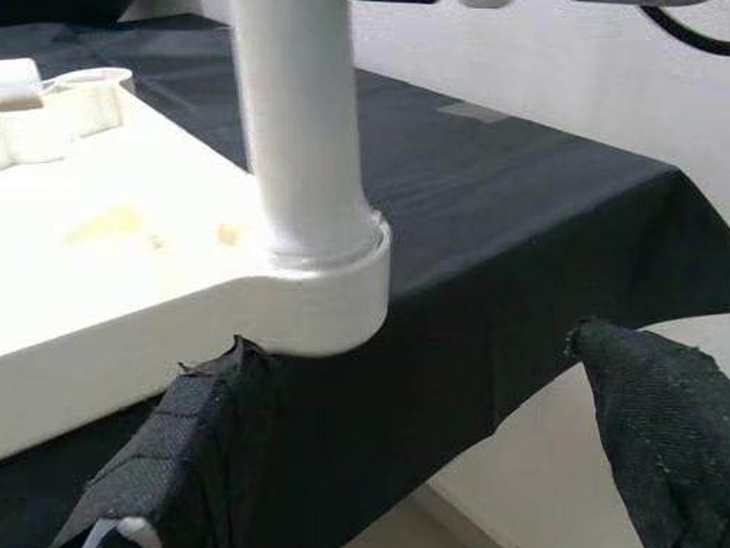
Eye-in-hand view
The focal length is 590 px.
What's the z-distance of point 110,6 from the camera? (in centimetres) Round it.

87

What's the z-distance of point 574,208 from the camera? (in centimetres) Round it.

33

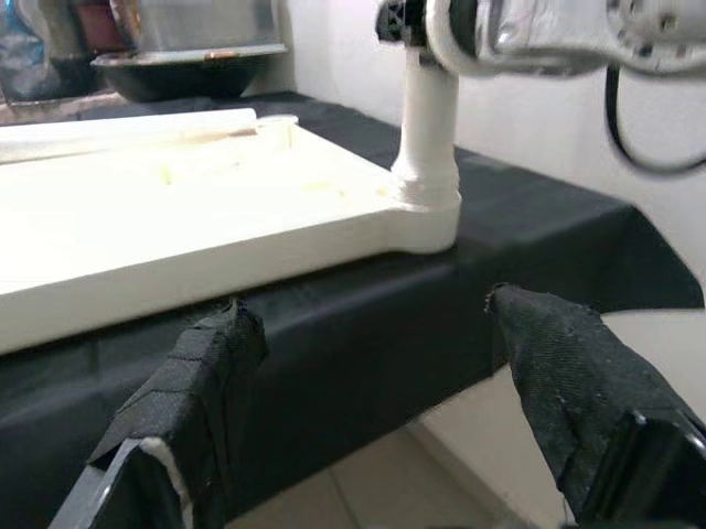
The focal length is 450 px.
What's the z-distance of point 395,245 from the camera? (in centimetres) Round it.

33

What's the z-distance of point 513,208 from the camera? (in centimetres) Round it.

41

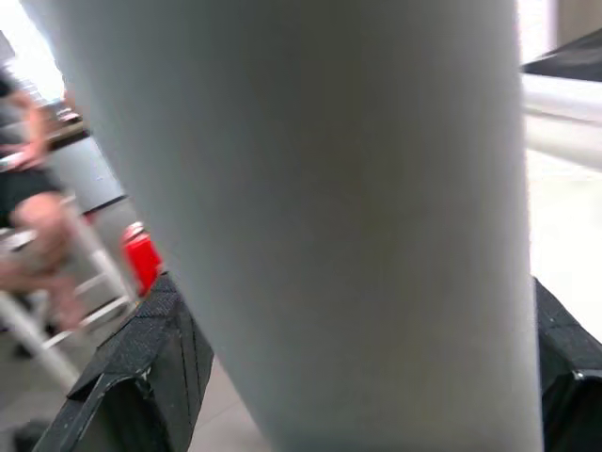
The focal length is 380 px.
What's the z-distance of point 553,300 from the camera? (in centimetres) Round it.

7

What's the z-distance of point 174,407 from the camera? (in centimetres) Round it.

7

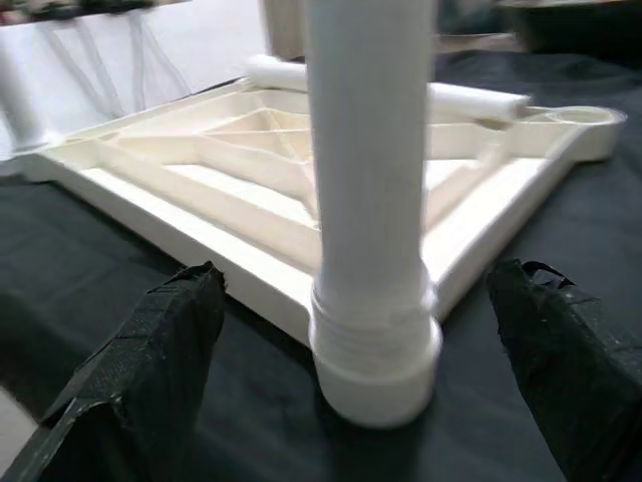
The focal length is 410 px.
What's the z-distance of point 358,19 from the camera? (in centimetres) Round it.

9

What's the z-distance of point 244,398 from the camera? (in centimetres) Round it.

15

